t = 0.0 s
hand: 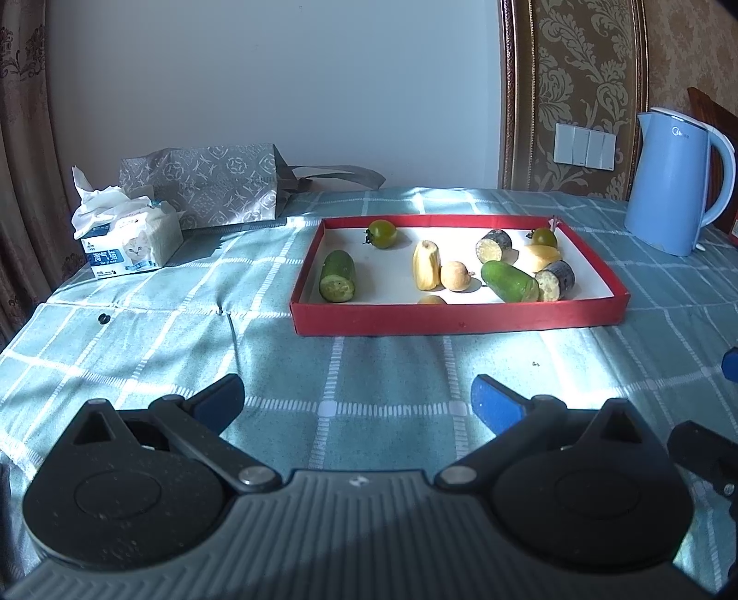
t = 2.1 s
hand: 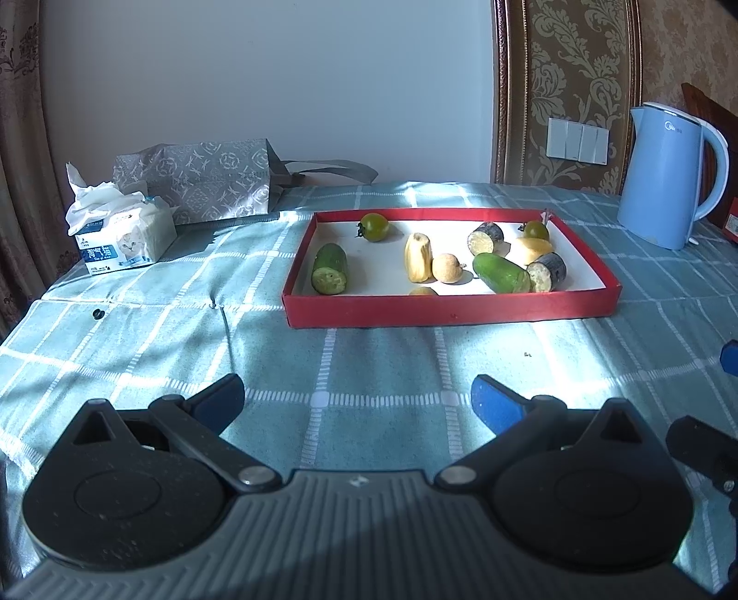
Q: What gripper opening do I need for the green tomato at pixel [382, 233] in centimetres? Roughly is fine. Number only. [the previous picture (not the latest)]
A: 4
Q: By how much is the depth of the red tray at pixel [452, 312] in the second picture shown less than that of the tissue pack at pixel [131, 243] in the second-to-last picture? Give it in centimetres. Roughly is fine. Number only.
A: 11
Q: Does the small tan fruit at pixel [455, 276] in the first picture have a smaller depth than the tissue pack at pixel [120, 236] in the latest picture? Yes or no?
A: yes
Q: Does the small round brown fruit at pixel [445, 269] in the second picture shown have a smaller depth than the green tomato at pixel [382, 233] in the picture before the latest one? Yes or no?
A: yes
